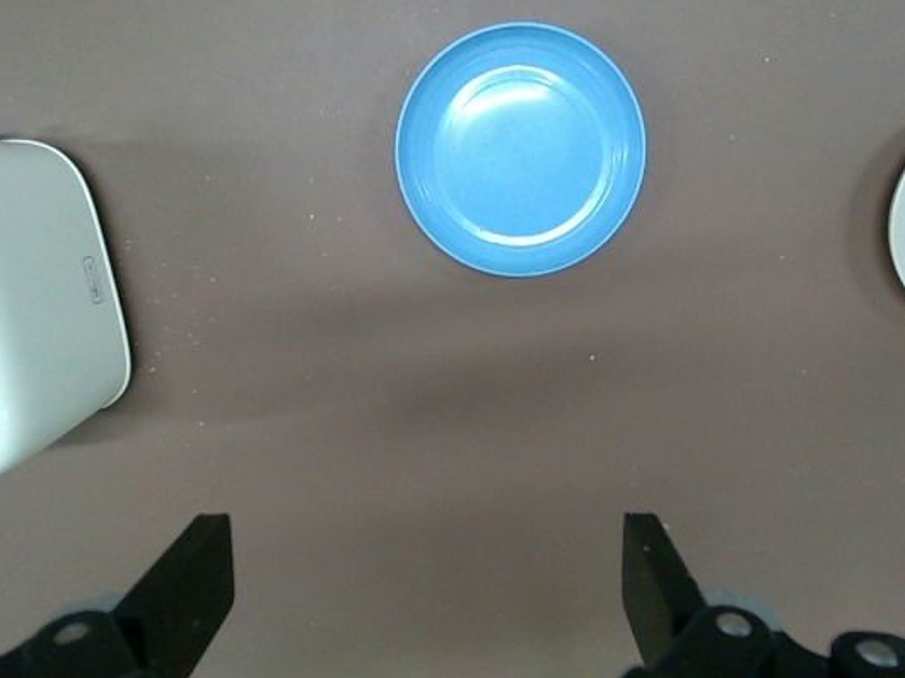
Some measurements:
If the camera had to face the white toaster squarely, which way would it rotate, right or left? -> Left.
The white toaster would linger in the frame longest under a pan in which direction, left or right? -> Left.
